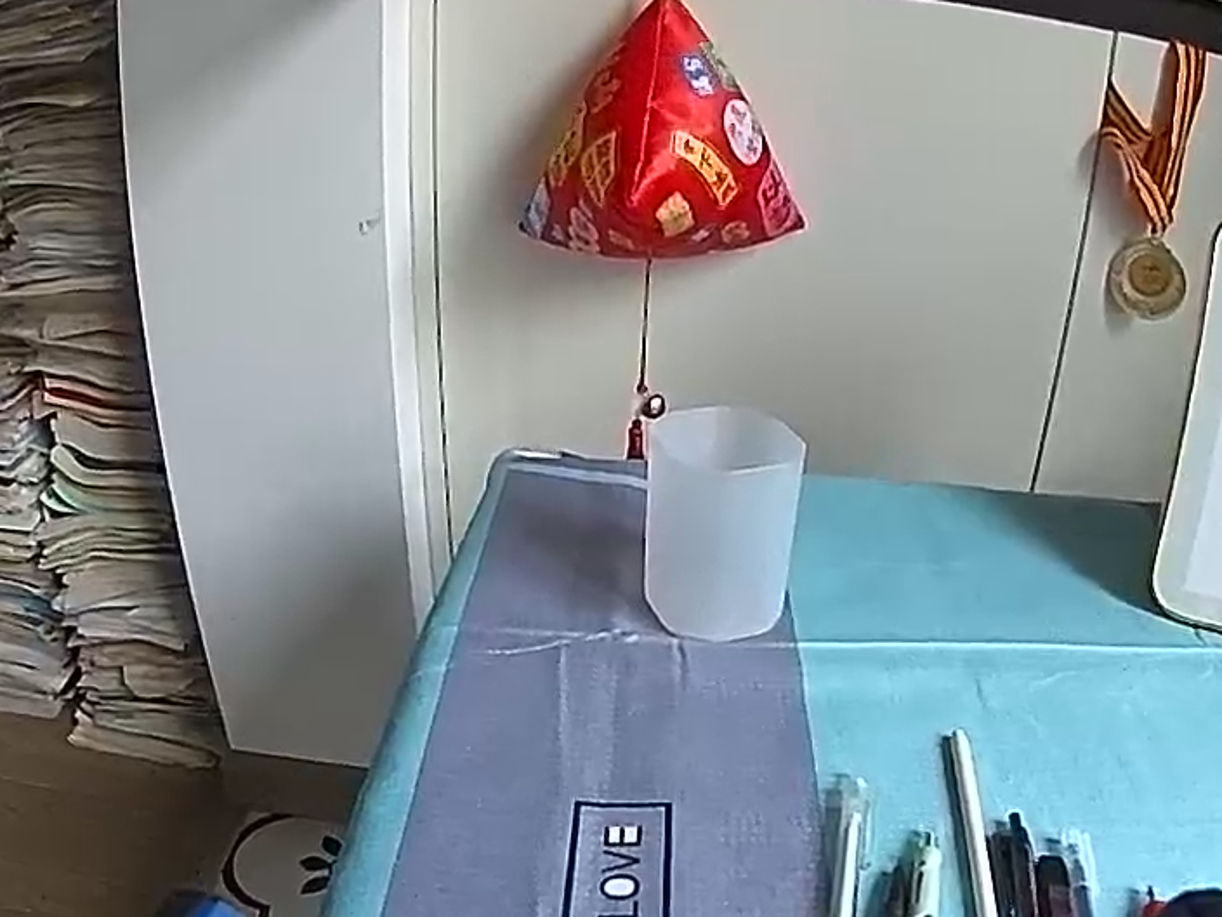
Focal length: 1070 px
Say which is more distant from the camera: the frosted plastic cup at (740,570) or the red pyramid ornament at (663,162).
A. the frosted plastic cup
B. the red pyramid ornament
B
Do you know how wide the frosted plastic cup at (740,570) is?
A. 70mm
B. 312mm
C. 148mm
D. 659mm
A
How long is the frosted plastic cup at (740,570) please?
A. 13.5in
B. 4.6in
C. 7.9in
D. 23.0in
B
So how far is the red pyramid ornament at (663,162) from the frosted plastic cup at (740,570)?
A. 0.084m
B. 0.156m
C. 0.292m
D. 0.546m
C
